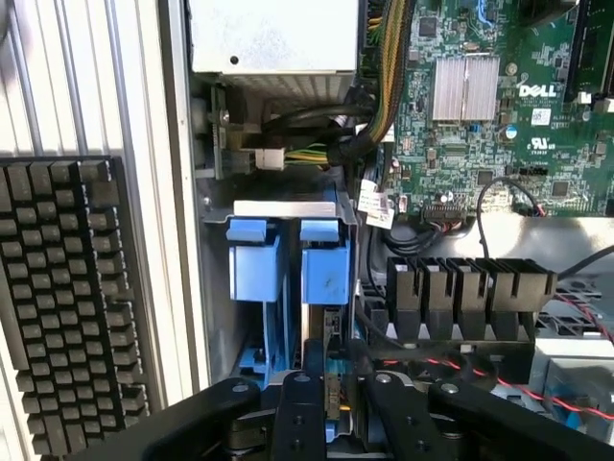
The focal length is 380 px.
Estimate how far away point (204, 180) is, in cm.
16.3
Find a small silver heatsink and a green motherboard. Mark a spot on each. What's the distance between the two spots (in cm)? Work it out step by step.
Small silver heatsink: at (465, 81), depth: about 26.7 cm
Green motherboard: at (544, 141), depth: about 28.2 cm
Offset in the image plane: about 7.7 cm
Depth offset = 28.2 - 26.7 = 1.5 cm
Straight-line distance = sqrt(offset in the image plane^2 + depth offset^2) = sqrt(7.7^2 + 1.5^2) = 7.8 cm
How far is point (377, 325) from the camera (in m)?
0.239
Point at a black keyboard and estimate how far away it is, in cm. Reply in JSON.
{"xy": [73, 316], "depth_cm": 33.0}
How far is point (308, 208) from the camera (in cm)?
16.5
